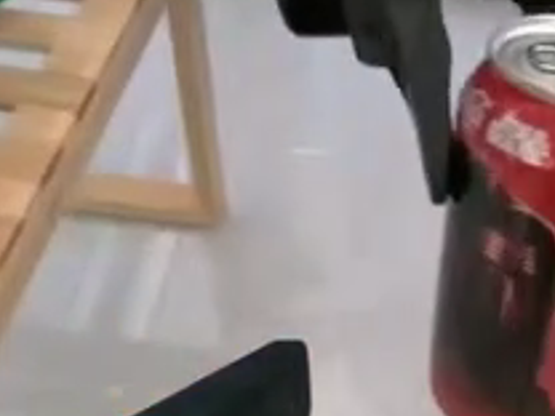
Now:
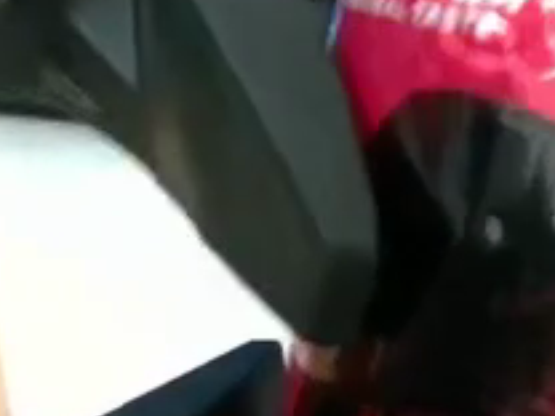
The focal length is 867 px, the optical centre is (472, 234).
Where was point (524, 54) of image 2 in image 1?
moved
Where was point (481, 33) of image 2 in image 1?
moved
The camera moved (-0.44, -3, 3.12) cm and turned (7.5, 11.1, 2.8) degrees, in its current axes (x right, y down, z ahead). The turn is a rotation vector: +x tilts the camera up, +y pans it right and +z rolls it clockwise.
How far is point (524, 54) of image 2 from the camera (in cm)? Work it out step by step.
Same point in image 1: it moved, so can't triangulate
Depth: about 6.5 cm
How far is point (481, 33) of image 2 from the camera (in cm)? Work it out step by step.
Same point in image 1: it moved, so can't triangulate
Depth: about 6.6 cm
